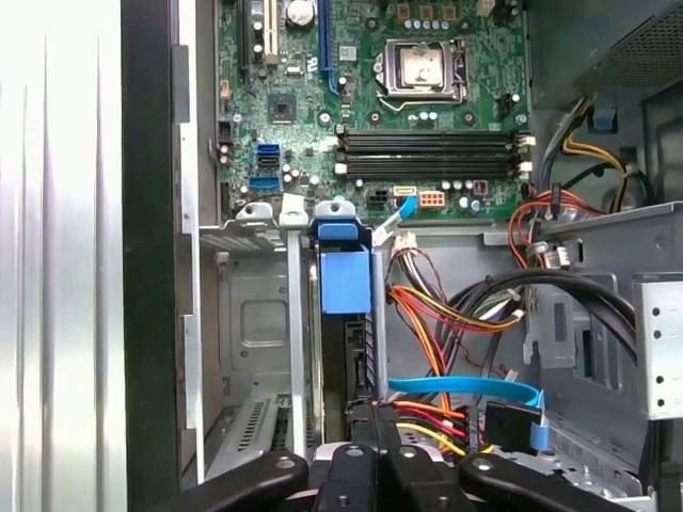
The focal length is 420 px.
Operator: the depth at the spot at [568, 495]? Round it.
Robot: 9cm
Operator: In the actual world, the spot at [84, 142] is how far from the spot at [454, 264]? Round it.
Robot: 27cm
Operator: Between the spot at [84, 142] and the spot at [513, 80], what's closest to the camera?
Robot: the spot at [84, 142]
